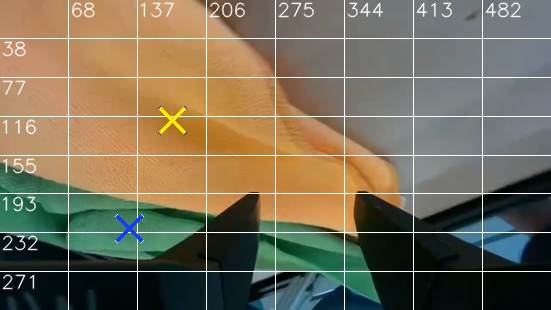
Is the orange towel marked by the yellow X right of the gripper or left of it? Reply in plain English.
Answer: Should be left.
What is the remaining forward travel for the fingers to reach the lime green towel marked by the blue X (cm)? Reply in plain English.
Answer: Around 7.7 centimeters to go.
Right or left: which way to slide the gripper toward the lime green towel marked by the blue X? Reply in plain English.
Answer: left
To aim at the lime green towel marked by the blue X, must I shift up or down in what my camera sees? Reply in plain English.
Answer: Nudge it down.
